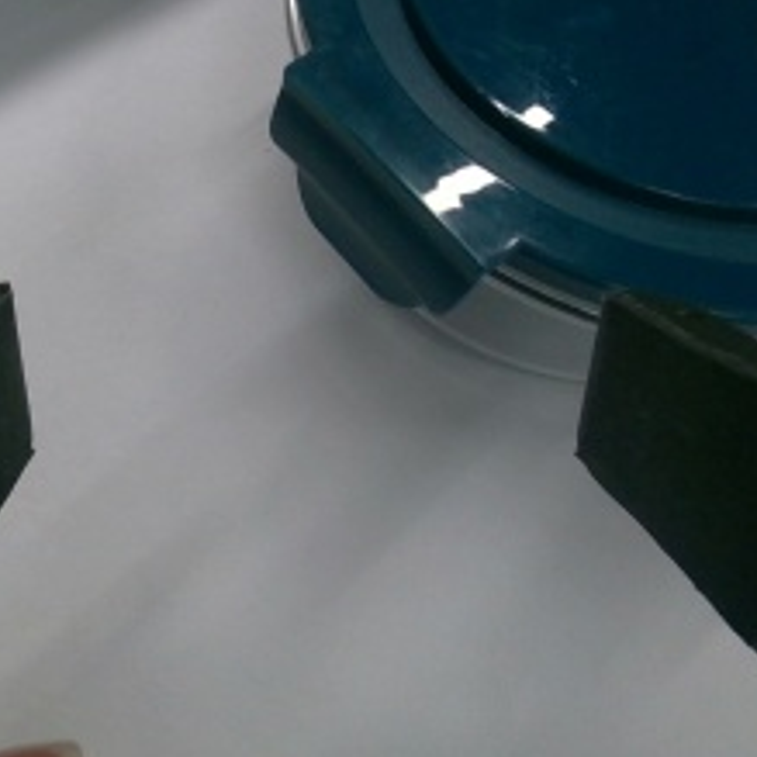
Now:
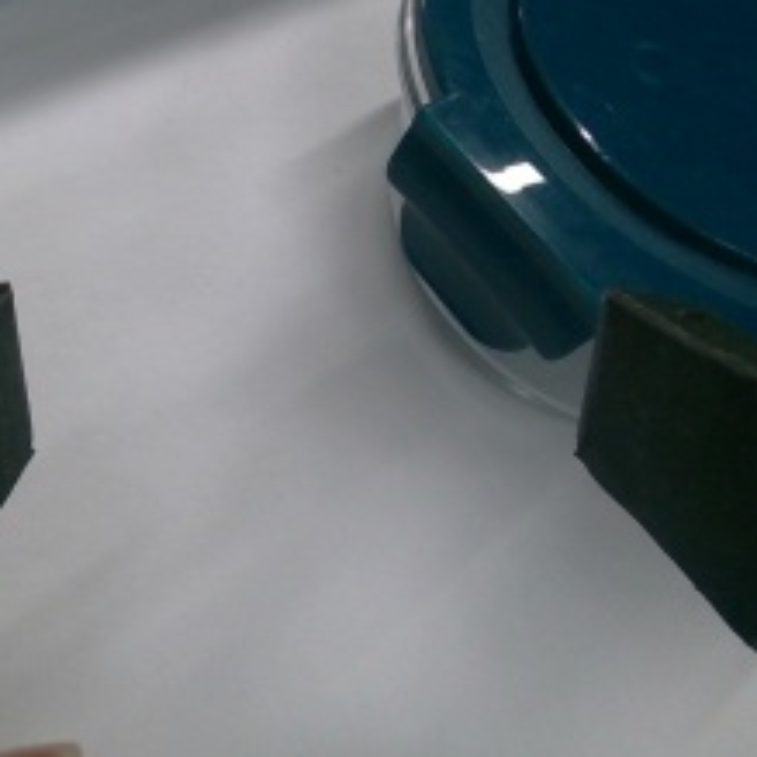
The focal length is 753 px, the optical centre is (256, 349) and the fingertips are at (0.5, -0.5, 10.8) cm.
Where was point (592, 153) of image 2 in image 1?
[479, 97]
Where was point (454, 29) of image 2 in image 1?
out of view
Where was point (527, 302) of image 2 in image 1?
[410, 257]
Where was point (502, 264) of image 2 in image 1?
[389, 224]
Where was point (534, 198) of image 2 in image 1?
[410, 151]
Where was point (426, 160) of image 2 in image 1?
[301, 119]
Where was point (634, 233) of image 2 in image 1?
[537, 184]
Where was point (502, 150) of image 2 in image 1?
[373, 101]
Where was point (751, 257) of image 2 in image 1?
[671, 194]
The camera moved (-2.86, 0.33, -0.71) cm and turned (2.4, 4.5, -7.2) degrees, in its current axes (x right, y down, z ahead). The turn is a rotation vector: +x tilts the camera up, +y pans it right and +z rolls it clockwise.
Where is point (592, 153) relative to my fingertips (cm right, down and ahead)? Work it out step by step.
Same point in image 1: (479, 97)
Lens distortion: small
Corrected for the turn = (479, 97) rotated by (-2.4, -4.5, 7.2) degrees = (441, 162)
Shift in x = 441 - 592 = -151 px
Pixels from centre = 441 - 256 = 185 px
Depth = (focal length * move right - pixels from centre * move ahead) / shift = (753 * (-2.86) - 185 * (-0.71)) / (-151) = (-2153.58 - (-131.35)) / (-151) = -2022.23 / (-151) = 13.4 cm
Right of the camera = (x - centre x) * depth / focal length = (592 - 256) * 13.4 / 753 = 6.0 cm
Down from the camera = (y - centre y) * depth / focal length = (153 - 349) * 13.4 / 753 = -3.5 cm
Offset = (right, down, depth) - fingertips = (6.0, -3.5, 13.4) - (0.5, -0.5, 10.8) = (5.5, -3.0, 2.6) cm
Is that point where the fingertips would close? no
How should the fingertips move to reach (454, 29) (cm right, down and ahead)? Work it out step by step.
Same point in image 1: out of view, so can't triangulate
Depth by eye ≈ 14.3 cm
Right of the camera = (x - centre x) * depth / focal length = (454 - 256) * 14.3 / 753 = 3.8 cm
Down from the camera = (y - centre y) * depth / focal length = (29 - 349) * 14.3 / 753 = -6.1 cm
Offset = (right, down, depth) - fingertips = (3.8, -6.1, 14.3) - (0.5, -0.5, 10.8) = (3.3, -5.6, 3.5) cm
Is that point where the fingertips would close? no
